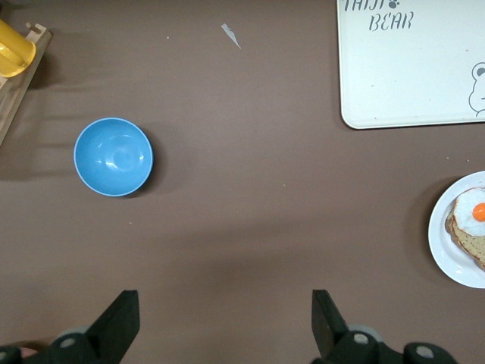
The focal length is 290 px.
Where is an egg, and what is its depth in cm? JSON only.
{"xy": [468, 212], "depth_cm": 53.6}
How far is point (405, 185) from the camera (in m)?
0.560
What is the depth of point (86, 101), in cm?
54.2
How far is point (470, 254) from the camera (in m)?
0.547
